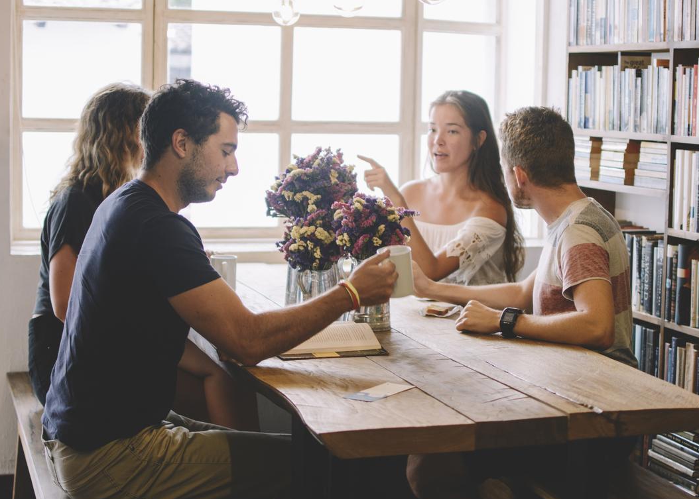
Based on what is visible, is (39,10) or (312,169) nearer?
(312,169)

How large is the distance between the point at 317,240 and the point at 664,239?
1536 millimetres

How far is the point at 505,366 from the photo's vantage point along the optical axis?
6.85 feet

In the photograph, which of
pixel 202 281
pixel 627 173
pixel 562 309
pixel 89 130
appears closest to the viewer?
pixel 202 281

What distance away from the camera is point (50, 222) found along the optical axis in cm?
278

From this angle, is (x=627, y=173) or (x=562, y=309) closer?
(x=562, y=309)

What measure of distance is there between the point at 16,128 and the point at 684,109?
2.54m

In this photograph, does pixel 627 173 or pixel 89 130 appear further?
pixel 627 173

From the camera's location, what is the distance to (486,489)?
8.88 feet

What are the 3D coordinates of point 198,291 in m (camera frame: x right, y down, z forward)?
(-0.32, 0.09, 1.97)

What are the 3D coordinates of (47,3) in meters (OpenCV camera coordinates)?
(-1.20, -0.98, 3.66)

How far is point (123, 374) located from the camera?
2020 mm

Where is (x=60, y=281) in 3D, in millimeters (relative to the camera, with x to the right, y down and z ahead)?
(-843, 95, 2702)

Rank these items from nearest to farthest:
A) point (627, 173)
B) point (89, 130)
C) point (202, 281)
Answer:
point (202, 281) → point (89, 130) → point (627, 173)

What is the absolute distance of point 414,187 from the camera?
12.2 feet

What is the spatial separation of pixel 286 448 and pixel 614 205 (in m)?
2.28

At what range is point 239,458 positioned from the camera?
2131 millimetres

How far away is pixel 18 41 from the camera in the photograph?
143 inches

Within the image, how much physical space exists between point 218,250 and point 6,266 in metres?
0.81

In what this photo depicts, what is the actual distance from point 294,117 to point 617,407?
8.12 feet

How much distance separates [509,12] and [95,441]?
298 centimetres

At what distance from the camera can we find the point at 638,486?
7.57 ft

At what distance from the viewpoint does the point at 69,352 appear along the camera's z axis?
6.73 ft
